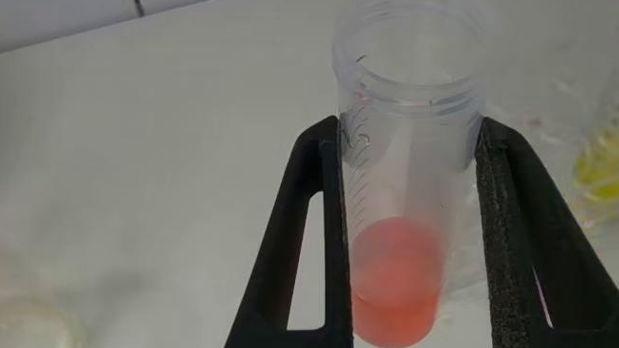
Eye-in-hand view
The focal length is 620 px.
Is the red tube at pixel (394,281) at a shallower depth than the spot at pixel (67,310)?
yes

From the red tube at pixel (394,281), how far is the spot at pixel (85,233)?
~250 millimetres

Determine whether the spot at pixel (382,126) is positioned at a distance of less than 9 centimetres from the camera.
no

